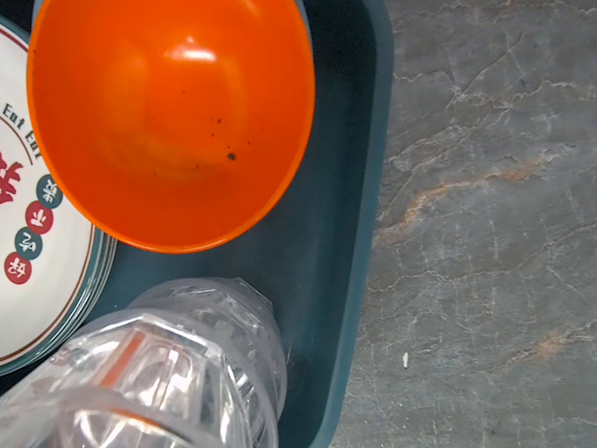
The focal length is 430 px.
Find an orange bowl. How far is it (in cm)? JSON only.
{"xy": [171, 60], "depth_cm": 18.4}
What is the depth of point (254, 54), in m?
0.17
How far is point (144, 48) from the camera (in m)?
0.18
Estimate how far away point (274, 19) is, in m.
0.16
